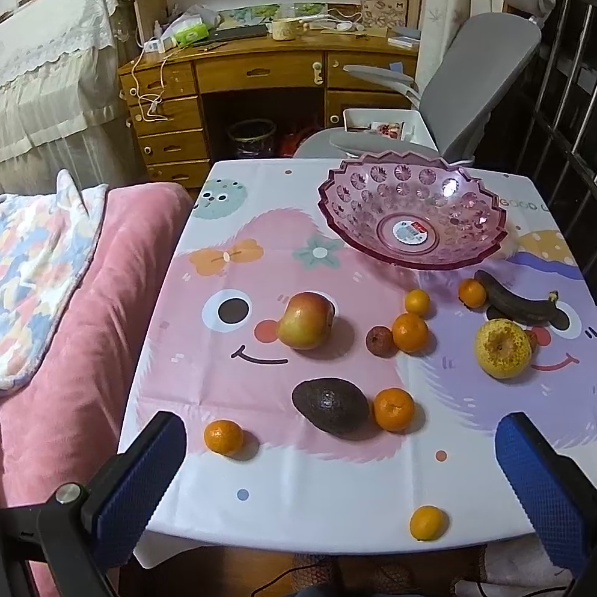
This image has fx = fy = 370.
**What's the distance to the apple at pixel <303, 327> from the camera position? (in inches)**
Approx. 15.7 inches.

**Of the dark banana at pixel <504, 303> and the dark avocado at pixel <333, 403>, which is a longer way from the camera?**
The dark banana.

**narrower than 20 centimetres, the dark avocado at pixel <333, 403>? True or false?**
True.

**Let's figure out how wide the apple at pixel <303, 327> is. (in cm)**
Approx. 5.4 centimetres.

